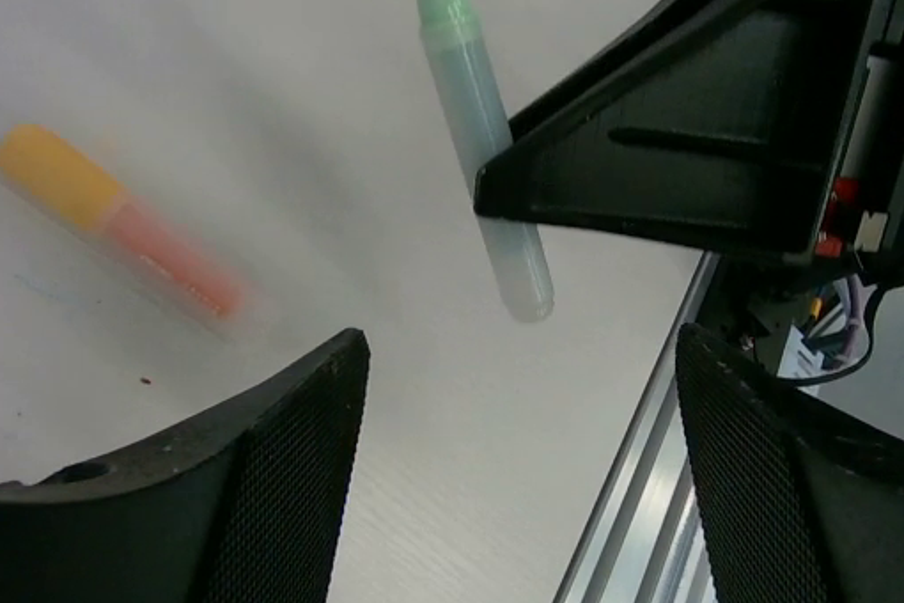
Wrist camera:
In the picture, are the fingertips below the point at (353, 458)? no
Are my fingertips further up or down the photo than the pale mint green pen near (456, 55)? down
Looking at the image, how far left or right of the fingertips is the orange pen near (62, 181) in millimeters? left 170 millimeters
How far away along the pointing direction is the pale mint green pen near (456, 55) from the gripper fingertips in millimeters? ~53 millimeters
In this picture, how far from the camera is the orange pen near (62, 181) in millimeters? ~257 millimeters
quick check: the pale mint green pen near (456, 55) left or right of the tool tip left
